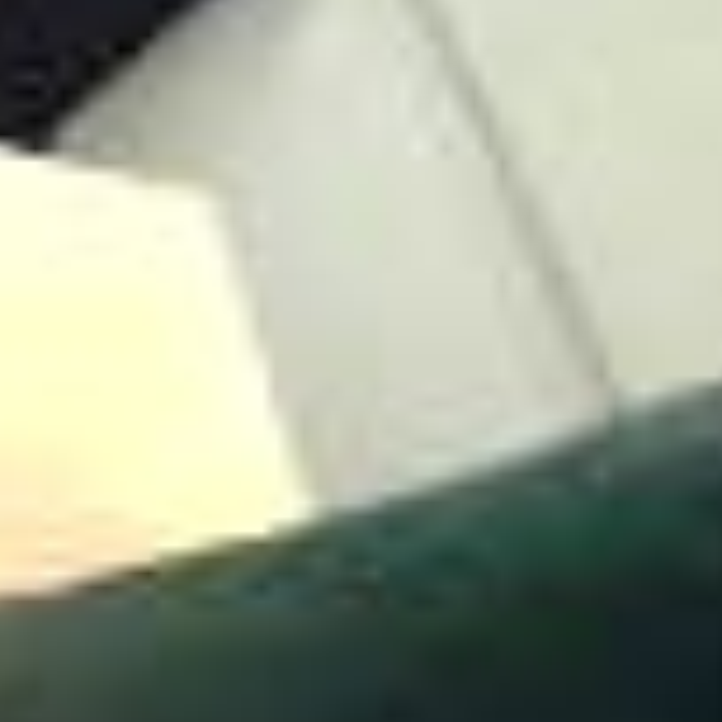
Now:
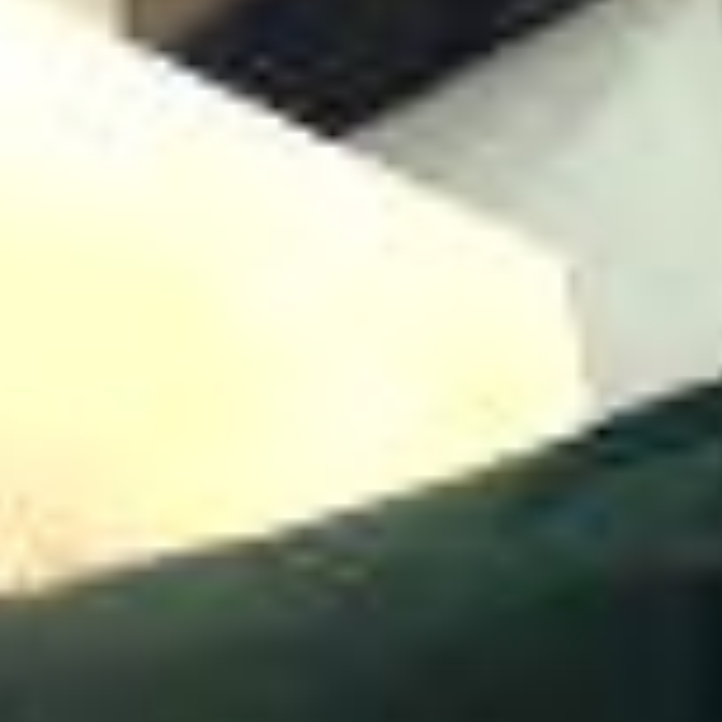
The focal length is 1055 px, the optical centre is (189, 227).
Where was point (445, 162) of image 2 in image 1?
[140, 143]
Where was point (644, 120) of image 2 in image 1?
[317, 58]
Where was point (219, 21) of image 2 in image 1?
out of view
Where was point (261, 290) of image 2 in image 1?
out of view
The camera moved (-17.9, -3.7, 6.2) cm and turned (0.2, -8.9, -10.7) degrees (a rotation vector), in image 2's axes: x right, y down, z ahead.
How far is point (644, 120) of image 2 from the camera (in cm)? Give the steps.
Same point in image 1: (317, 58)
Lens distortion: too large to triangulate
Depth ≈ 150.1 cm
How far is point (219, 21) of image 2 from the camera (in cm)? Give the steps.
Same point in image 1: out of view, so can't triangulate
Depth ≈ 167.2 cm
